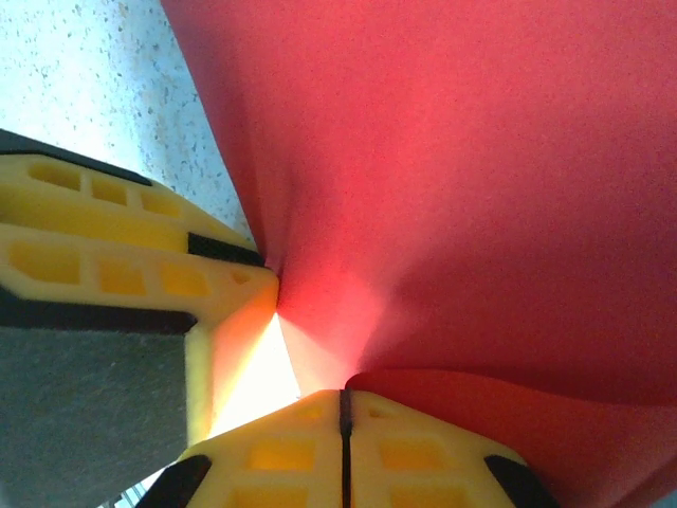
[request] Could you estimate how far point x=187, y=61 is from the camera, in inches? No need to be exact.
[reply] Around 4 inches.
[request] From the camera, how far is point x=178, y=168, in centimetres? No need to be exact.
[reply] Around 13 centimetres.
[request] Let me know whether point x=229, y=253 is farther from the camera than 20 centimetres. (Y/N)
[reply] N.
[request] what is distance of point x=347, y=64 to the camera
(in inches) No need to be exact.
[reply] Around 3 inches.
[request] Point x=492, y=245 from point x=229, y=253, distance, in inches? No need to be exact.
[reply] Around 3 inches.
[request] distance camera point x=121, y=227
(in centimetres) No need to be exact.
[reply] Around 9 centimetres.
